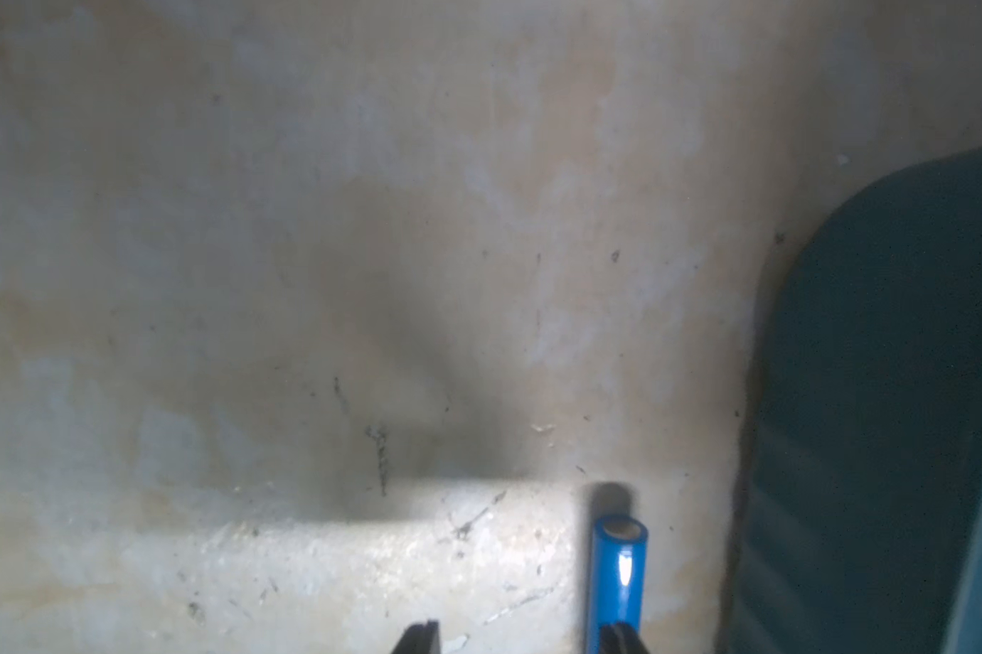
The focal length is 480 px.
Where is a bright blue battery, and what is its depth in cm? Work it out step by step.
Pixel: (616, 532)
Endpoints: (588, 609), (640, 612)
Size in the image = √((640 − 588)² + (612 − 609)²) = 52 px
Actual size ≈ 1.3 cm
Distance from the camera = focal length × actual size / size in the image = 480 × 1.3 / 52 = 12.0 cm
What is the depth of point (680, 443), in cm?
12.9
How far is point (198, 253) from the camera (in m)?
0.096
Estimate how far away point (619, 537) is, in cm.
12.0
